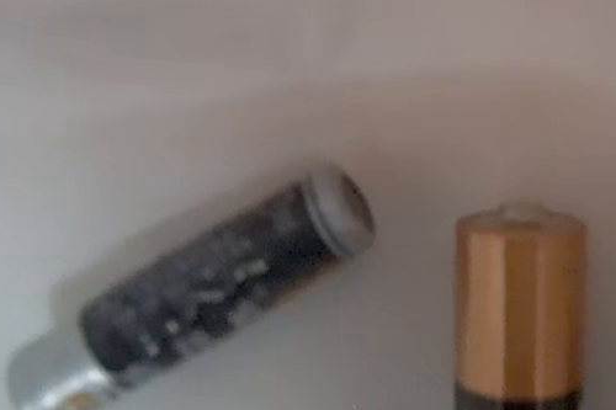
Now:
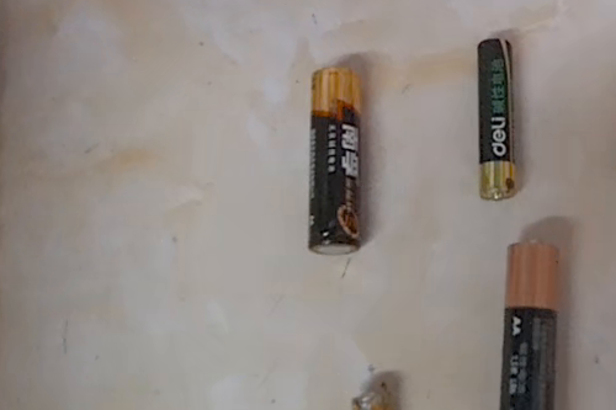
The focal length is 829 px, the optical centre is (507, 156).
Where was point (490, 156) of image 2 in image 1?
out of view
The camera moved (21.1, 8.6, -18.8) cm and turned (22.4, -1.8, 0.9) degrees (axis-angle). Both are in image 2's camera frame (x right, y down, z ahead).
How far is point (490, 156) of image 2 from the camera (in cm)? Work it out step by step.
Same point in image 1: out of view, so can't triangulate
Depth ~ 23.3 cm
